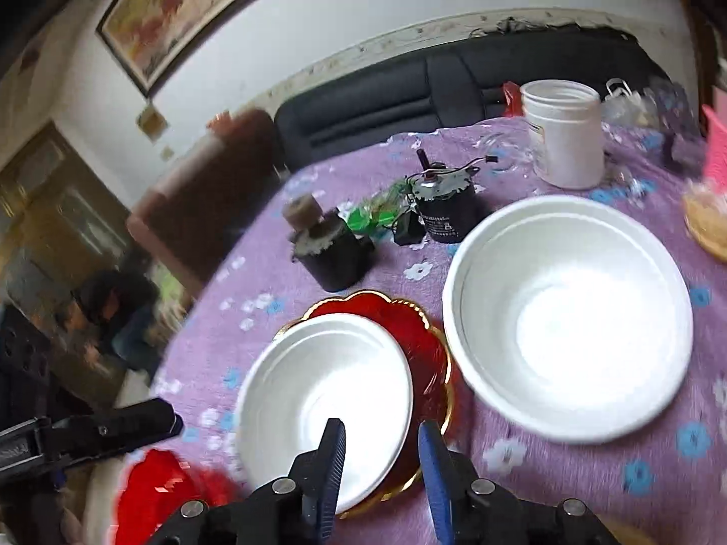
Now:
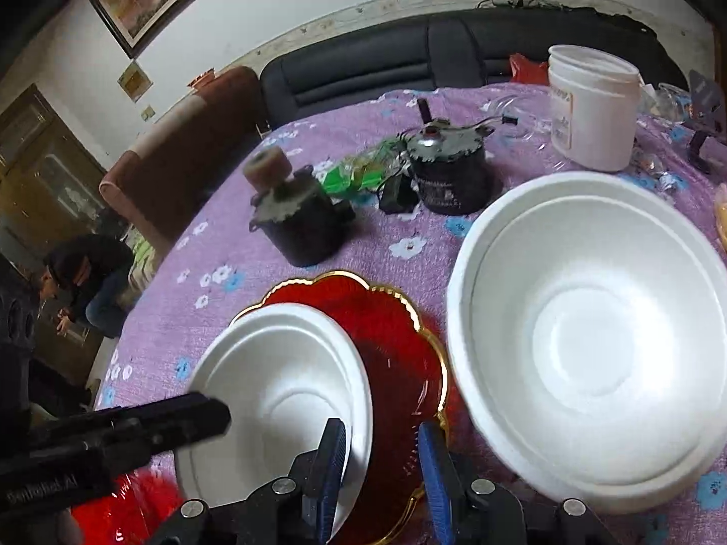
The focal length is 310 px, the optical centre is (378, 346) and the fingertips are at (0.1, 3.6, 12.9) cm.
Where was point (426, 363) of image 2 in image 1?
[435, 355]
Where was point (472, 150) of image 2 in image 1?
[462, 188]
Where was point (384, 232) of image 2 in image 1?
[399, 260]
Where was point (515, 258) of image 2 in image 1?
[494, 268]
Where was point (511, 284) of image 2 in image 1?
[493, 288]
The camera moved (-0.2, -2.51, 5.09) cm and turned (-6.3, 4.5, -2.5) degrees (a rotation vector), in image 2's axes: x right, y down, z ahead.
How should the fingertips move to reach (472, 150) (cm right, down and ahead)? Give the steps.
Same point in image 1: (462, 188)
Lens distortion: too large to triangulate
Depth: about 17.0 cm
Right of the camera: about 6.2 cm
Down from the camera: about -13.2 cm
Offset = (right, down, depth) - fingertips = (6.2, -13.2, 17.0) - (0.1, 3.6, 12.9) = (6.1, -16.8, 4.1) cm
Between the fingers? no
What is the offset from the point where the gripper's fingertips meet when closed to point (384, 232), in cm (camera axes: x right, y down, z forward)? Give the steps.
Same point in image 1: (399, 260)
Lens distortion: small
With the camera's turn undone = (399, 260) rotated by (6.3, -4.5, 2.5) degrees = (380, 223)
Shift in y = 223 - 232 = -9 px, too small to triangulate
Depth: about 22.7 cm
Right of the camera: about 0.4 cm
Down from the camera: about -8.8 cm
Offset = (right, down, depth) - fingertips = (0.4, -8.8, 22.7) - (0.1, 3.6, 12.9) = (0.3, -12.4, 9.8) cm
Between the fingers? no
